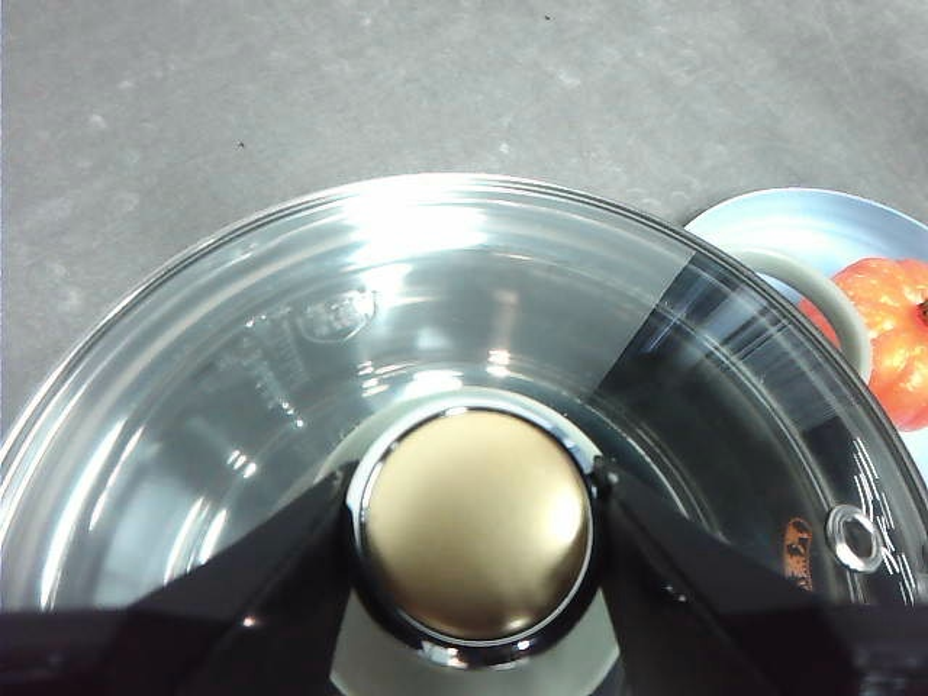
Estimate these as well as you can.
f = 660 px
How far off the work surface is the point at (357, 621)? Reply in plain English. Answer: Relative to the work surface, the height of the point at (357, 621) is 17.6 cm.
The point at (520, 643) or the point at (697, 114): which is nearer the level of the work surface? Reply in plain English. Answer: The one that's lower is the point at (697, 114).
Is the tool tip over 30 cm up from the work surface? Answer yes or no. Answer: no
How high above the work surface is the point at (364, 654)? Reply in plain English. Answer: Relative to the work surface, the height of the point at (364, 654) is 17.4 cm.
